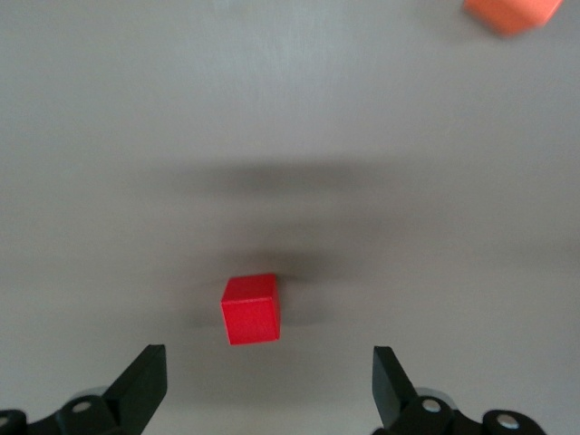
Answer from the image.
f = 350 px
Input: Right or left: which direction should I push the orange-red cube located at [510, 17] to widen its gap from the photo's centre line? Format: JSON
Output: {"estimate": "right"}
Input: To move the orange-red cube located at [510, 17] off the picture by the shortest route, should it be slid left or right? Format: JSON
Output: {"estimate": "right"}
